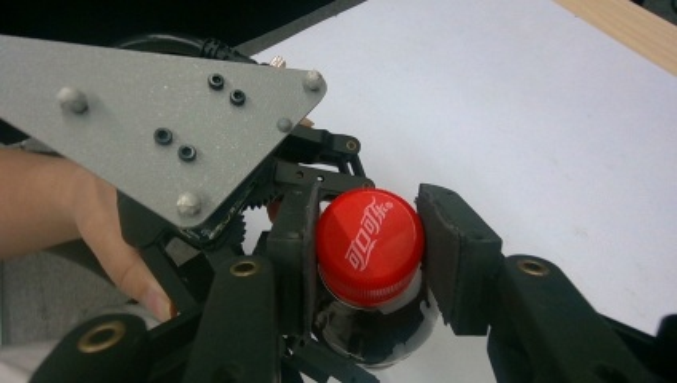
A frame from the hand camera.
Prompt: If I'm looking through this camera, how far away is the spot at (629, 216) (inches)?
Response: Maybe 12.3 inches.

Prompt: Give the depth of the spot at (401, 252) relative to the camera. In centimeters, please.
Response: The depth is 8.5 centimeters.

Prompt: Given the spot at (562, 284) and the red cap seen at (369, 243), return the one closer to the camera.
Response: Pretty sure it's the spot at (562, 284).

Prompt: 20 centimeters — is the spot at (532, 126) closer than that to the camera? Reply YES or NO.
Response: NO

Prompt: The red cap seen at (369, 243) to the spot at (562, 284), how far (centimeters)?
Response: ~4.1 centimeters

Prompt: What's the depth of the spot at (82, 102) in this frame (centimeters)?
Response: 8.5 centimeters or so.

